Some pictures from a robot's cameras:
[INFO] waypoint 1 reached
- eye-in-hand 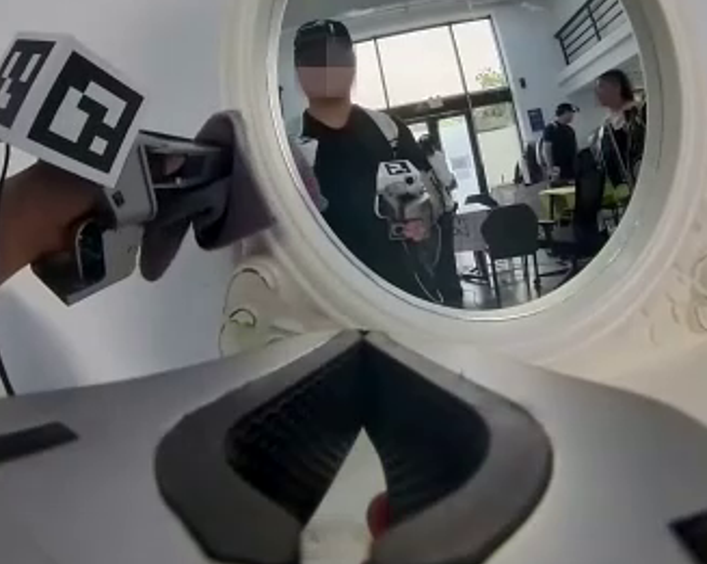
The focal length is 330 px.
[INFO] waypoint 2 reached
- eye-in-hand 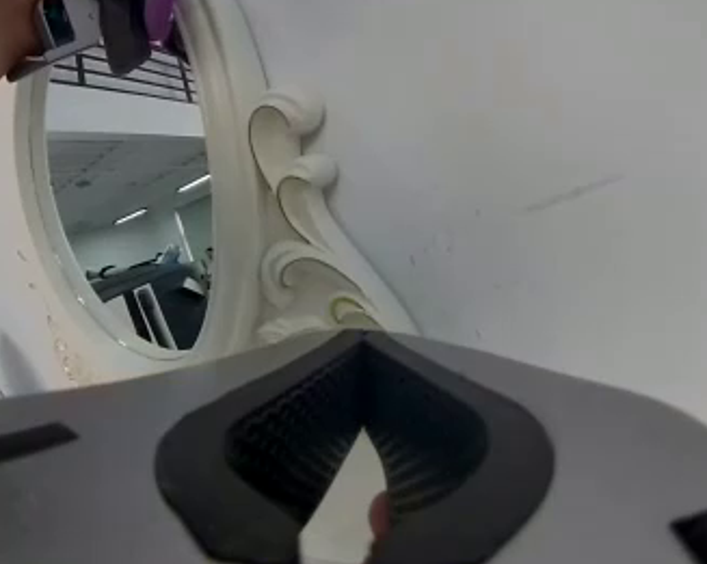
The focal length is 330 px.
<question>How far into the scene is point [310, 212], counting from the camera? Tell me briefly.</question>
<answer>Roughly 10.3 inches.</answer>
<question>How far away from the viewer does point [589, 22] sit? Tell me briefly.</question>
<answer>Depth: 6.5 inches.</answer>
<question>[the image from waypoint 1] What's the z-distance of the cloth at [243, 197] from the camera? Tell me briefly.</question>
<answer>Looks like 10.5 inches.</answer>
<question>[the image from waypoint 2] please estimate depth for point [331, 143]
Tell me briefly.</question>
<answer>Depth: 10.5 inches.</answer>
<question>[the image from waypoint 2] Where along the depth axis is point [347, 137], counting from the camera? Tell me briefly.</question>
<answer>Approximately 10.3 inches.</answer>
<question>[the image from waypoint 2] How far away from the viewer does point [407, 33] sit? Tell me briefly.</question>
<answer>8.2 inches from the camera.</answer>
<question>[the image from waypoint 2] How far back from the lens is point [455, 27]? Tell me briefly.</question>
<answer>About 7.8 inches from the camera.</answer>
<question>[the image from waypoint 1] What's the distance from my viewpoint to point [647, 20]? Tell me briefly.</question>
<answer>Estimated at 8.1 inches.</answer>
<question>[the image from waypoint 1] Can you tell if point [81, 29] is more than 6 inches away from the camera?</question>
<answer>Yes.</answer>
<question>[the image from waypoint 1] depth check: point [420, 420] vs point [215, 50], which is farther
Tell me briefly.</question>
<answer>Point [215, 50], by depth.</answer>
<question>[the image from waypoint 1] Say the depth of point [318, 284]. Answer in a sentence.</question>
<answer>That's 12.8 inches.</answer>
